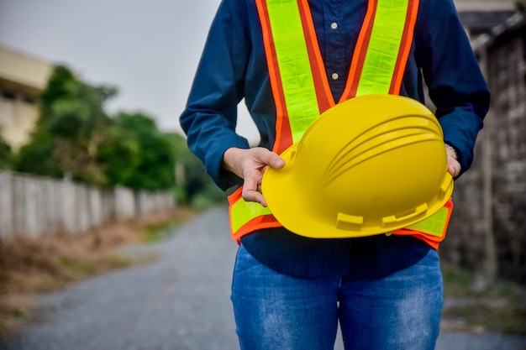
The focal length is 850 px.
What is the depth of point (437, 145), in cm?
123.5
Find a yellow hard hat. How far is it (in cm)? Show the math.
Location: (362, 170)
Endpoints: (268, 206), (443, 140)
Span in the image = sqrt((443 - 268)**2 + (206 - 140)**2) = 187 px
Physical span ~ 27.0 cm
Distance from the camera = focal length * physical span / span in the image = 850 * 27.0 / 187 = 122.7 cm
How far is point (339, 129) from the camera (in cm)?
121.3
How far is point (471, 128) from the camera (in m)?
1.38
